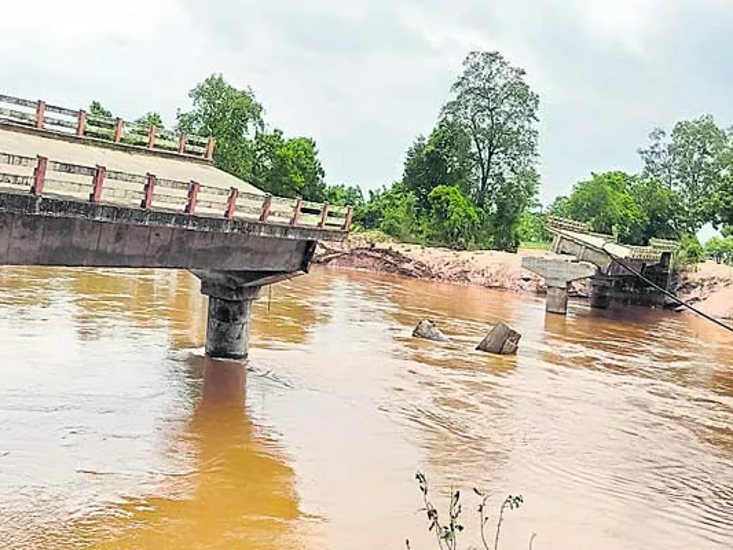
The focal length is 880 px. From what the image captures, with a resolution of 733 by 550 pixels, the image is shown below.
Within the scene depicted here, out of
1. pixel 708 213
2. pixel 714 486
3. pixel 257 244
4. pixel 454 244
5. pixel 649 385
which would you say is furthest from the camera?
pixel 454 244

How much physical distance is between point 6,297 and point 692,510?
80.5 ft

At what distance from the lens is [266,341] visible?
26529mm

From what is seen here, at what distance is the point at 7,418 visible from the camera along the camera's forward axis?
15252 millimetres

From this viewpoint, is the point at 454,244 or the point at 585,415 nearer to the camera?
the point at 585,415

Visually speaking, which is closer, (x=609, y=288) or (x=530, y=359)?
(x=530, y=359)

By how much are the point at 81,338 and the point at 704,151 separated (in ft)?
222

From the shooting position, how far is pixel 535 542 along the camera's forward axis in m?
11.9

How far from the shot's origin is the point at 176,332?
26.7 m

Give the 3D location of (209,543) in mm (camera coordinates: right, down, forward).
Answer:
(-1913, 3280, 10754)

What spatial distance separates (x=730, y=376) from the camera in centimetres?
2898

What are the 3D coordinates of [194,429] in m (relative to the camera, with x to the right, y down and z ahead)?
(-3.12, 2.81, 15.98)

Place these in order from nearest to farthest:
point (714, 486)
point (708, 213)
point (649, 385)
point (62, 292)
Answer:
point (714, 486) < point (649, 385) < point (62, 292) < point (708, 213)

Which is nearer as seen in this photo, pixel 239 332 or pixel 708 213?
pixel 239 332

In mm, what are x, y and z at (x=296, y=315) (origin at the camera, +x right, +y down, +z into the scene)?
(-2704, 1563, 34038)

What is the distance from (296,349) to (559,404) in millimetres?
8009

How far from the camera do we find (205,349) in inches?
895

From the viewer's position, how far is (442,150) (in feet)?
243

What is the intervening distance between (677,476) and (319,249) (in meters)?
56.6

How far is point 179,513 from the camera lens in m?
11.6

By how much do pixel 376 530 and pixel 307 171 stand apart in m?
66.9

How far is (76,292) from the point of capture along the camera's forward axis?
34.5m

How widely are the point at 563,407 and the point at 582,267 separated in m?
22.5
